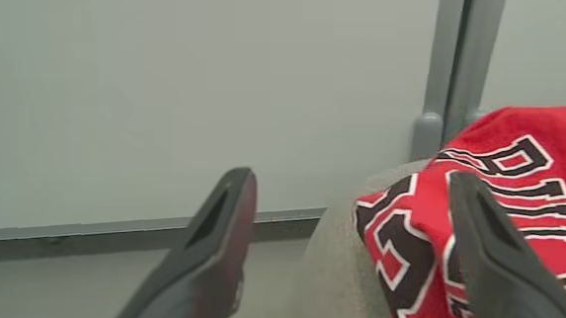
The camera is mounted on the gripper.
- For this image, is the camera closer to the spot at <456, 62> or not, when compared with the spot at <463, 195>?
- No
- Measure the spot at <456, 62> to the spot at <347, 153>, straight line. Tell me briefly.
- They're about 18.6 cm apart.
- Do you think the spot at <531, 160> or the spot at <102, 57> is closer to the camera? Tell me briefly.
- Pretty sure it's the spot at <531, 160>.
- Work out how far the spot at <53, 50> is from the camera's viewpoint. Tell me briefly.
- Approximately 55.4 cm.
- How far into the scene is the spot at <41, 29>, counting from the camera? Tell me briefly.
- About 53.9 cm from the camera.
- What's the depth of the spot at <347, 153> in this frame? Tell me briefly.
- The spot at <347, 153> sits about 65.4 cm away.
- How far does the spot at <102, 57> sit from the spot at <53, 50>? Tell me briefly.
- That's roughly 5.1 cm.
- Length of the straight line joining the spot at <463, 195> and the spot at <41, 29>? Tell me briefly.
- About 55.1 cm apart.
